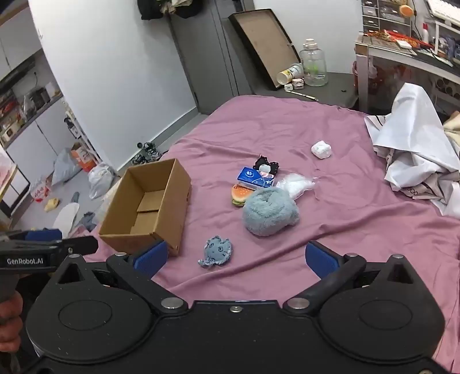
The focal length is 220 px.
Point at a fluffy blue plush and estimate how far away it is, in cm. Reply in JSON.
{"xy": [269, 209], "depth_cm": 34.2}
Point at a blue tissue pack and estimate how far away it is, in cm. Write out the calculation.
Pixel: (249, 178)
Endpoints: (238, 175), (272, 185)
Span in the image = √((272 − 238)² + (185 − 175)²) = 35 px
True span ≈ 7.2 cm
Distance from the camera = focal length × true span ÷ span in the image = 220 × 7.2 ÷ 35 = 45.3 cm
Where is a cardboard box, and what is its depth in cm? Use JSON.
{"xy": [147, 209], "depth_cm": 51.0}
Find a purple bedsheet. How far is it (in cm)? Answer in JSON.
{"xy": [353, 212], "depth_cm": 34.5}
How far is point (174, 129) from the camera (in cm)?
170.1
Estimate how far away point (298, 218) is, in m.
0.372
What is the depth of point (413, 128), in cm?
34.2
